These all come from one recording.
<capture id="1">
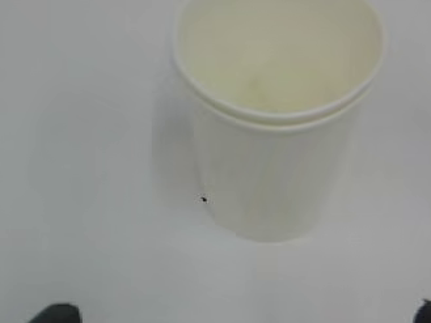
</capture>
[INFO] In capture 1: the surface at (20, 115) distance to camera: 11.8in
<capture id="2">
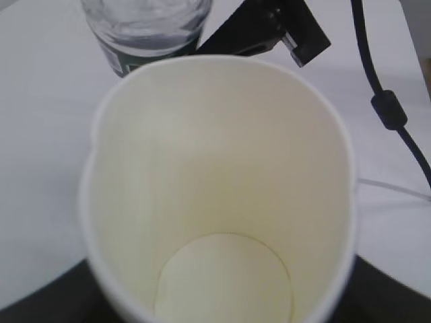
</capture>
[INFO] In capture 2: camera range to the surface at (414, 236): 9.0in
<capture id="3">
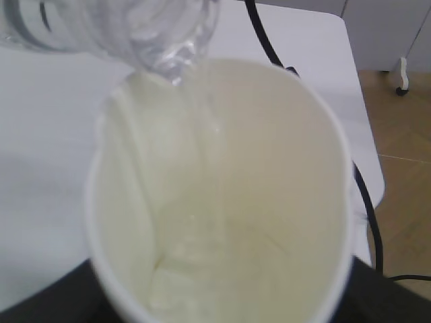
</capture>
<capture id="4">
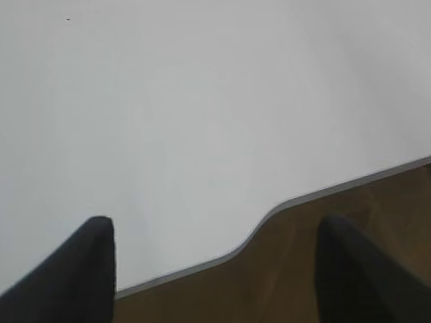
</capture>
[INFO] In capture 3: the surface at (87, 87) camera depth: 13.6in
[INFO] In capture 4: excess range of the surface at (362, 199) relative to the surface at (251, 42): 27.3in
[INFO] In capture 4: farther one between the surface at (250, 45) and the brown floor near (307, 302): The brown floor near (307, 302)
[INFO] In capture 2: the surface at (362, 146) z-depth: 11.4in
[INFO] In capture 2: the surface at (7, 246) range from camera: 8.7in
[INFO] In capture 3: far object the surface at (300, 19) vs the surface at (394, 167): The surface at (394, 167)
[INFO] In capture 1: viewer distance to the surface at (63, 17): 13.5in
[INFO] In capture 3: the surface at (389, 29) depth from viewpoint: 46.4in
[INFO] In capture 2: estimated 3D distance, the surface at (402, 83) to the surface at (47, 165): 14.1in
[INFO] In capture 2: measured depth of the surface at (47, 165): 10.6in
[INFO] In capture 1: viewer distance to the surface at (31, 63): 12.6in
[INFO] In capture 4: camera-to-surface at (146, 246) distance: 13.8in
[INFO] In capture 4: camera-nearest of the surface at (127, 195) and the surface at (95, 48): The surface at (127, 195)
